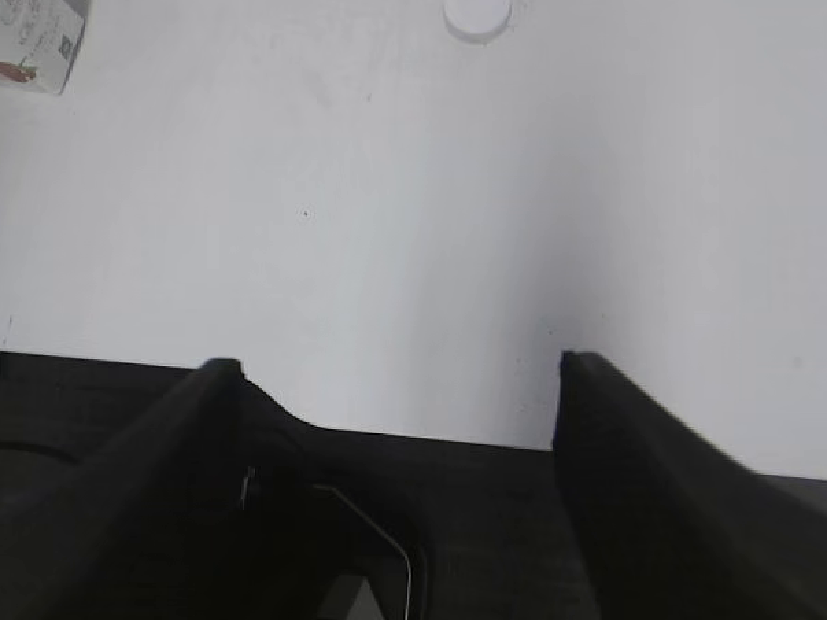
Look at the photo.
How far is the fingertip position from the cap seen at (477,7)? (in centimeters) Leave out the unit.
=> 33.5
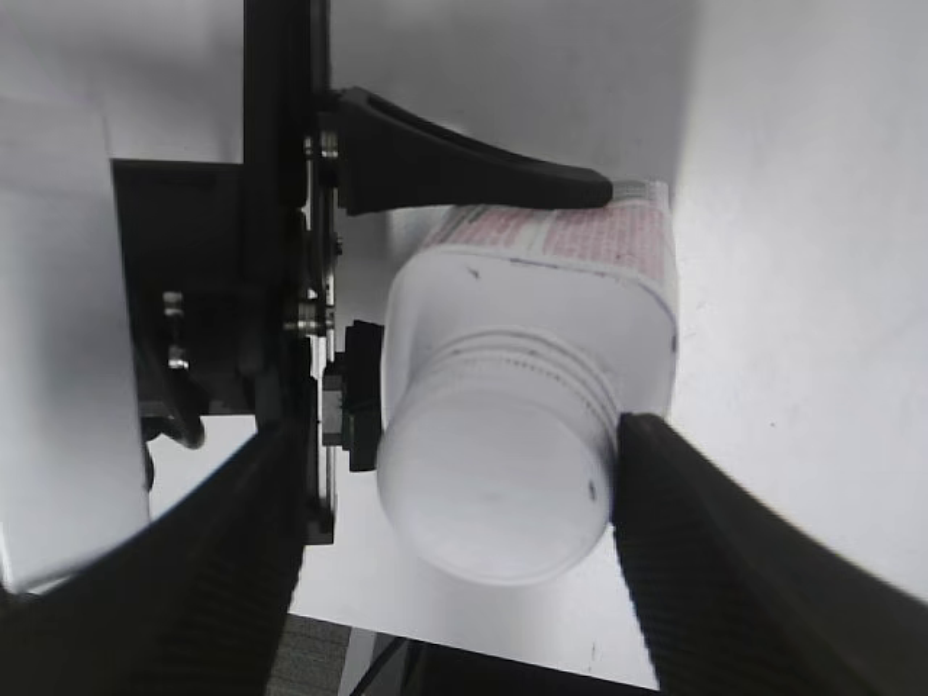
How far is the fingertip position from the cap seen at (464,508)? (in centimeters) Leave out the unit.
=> 0.7
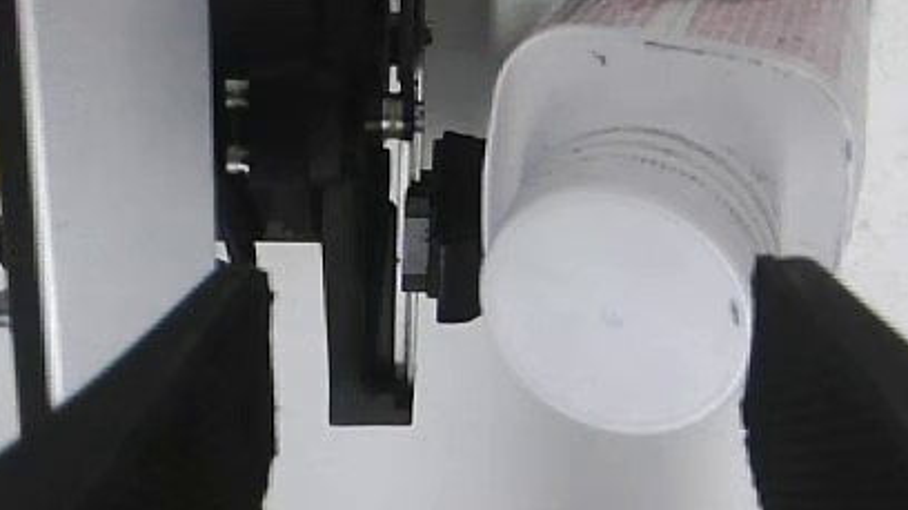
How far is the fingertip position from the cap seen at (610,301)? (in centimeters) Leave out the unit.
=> 2.9
